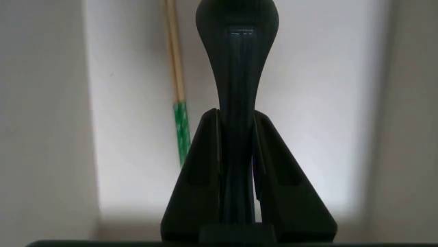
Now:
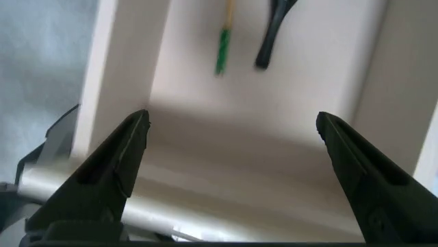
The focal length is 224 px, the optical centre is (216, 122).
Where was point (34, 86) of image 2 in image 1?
out of view
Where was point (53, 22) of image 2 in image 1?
out of view
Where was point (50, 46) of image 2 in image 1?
out of view
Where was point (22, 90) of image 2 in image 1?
out of view
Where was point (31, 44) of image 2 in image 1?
out of view
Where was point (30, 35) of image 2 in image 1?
out of view
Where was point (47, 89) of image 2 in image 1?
out of view
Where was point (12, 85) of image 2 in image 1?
out of view
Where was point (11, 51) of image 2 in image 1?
out of view
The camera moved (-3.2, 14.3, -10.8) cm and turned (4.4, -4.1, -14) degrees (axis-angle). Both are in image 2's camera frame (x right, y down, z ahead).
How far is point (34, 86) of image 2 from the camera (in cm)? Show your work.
Same point in image 1: out of view, so can't triangulate
Depth ≈ 80.9 cm
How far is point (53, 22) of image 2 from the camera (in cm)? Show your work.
Same point in image 1: out of view, so can't triangulate
Depth ≈ 78.2 cm
